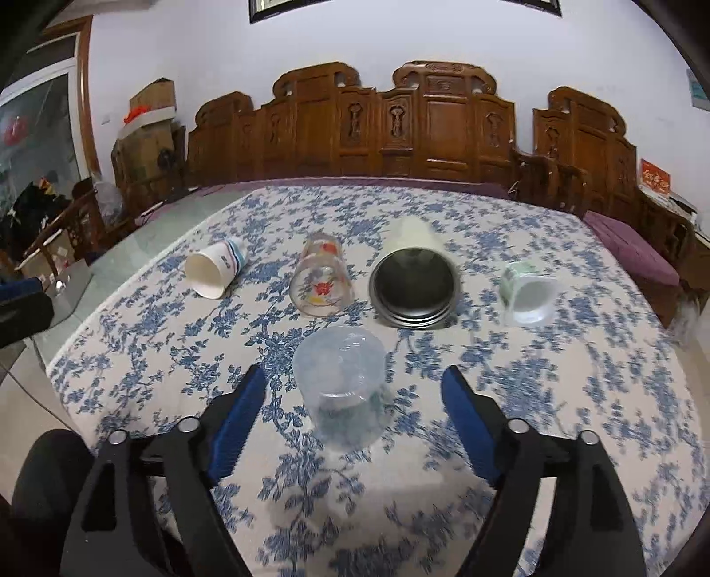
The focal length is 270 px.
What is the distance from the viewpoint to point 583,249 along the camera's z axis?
16.13 inches

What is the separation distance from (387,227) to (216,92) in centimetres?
184.1

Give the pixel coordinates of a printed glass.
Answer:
[322,282]

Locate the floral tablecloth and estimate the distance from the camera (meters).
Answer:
(555, 400), 0.189 meters

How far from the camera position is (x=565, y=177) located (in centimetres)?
64.8

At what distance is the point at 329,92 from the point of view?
1.162 meters

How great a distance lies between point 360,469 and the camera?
0.558 ft

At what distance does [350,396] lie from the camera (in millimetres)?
140

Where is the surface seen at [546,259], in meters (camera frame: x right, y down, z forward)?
(0.332, -0.068, 0.380)

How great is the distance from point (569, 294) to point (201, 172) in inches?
83.70

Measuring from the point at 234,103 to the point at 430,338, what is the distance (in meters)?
1.886

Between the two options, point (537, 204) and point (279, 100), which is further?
point (279, 100)

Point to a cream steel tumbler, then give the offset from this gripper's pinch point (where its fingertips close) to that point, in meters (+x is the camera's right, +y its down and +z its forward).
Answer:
(415, 284), offset (0.067, -0.052, 0.164)

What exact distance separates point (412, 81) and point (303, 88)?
23.77 inches

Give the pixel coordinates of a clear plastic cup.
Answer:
(341,391)

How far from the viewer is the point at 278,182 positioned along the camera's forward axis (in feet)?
4.428

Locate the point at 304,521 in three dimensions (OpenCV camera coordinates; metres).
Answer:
(-0.033, 0.151, 0.138)

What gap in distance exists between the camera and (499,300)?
0.306m

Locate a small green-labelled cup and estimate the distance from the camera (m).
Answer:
[526,293], 0.252 m

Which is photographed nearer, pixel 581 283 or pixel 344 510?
pixel 344 510

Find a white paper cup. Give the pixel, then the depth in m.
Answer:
[215, 271], 0.322 m

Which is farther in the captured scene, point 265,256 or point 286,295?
point 265,256

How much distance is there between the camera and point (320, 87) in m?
1.155
